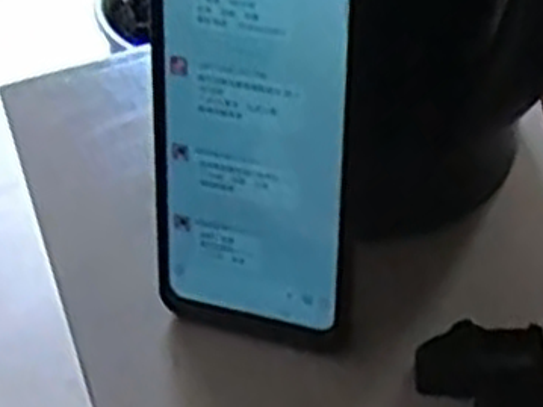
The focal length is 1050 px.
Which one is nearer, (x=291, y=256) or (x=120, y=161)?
(x=291, y=256)

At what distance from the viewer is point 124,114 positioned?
542 mm

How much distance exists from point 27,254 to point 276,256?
87.7 cm

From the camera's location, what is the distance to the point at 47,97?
1.825 feet

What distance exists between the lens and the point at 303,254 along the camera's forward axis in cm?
39.7

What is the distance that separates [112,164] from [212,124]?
0.456 feet

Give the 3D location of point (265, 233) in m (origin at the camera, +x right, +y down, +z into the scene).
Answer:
(-0.002, 0.011, 0.402)

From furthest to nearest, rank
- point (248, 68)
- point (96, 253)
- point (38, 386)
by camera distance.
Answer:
point (38, 386) > point (96, 253) > point (248, 68)

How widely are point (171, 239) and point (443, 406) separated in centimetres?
12.3

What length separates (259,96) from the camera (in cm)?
37.6

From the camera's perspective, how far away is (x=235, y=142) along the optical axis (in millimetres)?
388

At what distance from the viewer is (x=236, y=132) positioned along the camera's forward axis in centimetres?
38.7

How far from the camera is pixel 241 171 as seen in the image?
39.2cm

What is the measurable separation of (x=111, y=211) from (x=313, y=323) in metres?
0.127

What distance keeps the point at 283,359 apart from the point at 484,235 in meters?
0.108

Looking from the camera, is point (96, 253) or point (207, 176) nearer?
point (207, 176)

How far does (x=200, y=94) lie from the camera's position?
38.5cm

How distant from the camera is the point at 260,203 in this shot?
1.299 ft

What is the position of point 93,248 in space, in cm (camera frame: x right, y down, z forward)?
(-7.7, 1.9, 47.2)

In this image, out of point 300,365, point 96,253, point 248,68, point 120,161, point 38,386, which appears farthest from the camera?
point 38,386

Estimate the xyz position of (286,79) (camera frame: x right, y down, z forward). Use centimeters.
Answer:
(0.5, -4.3, 36.8)

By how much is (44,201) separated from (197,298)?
0.105m
